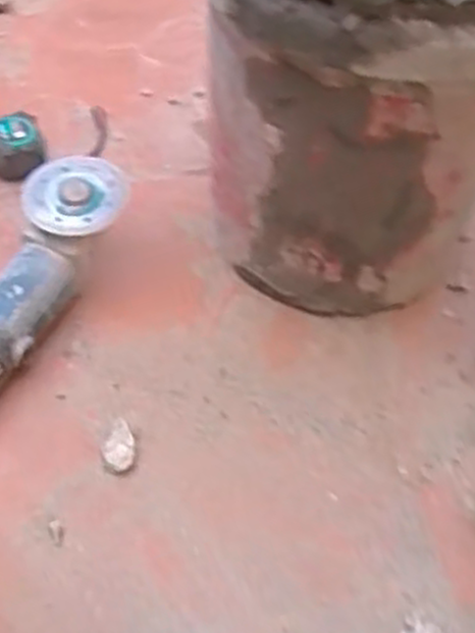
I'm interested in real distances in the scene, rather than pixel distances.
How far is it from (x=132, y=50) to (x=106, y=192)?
0.367 meters

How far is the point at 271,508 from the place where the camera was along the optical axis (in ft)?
2.184

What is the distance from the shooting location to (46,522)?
2.078 ft

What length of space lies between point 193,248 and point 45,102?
0.275m

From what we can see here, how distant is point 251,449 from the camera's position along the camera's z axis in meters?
0.695

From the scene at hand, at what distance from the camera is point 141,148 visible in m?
0.924

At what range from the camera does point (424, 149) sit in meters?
0.621

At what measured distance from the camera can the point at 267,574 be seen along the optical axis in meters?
0.632

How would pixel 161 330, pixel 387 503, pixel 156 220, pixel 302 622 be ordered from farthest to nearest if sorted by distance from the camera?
pixel 156 220
pixel 161 330
pixel 387 503
pixel 302 622

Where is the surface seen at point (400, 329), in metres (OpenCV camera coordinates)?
(0.154, 0.013, 0.791)

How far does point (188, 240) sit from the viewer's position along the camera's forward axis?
861 mm

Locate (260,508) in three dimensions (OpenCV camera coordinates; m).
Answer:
(0.018, 0.157, 0.664)

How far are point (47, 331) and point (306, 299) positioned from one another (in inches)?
9.84

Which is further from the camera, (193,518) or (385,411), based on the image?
(385,411)

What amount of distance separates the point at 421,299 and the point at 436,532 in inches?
9.50

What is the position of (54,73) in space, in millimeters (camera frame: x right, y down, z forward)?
(-231, -305, 1001)

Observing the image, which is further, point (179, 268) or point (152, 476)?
point (179, 268)

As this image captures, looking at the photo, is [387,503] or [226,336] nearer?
[387,503]

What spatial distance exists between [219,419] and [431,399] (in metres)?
0.190

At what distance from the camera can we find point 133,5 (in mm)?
1117

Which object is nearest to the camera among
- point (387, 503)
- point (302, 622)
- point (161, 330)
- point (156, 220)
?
point (302, 622)

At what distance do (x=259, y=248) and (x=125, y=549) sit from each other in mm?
299

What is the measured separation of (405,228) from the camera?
0.692 metres
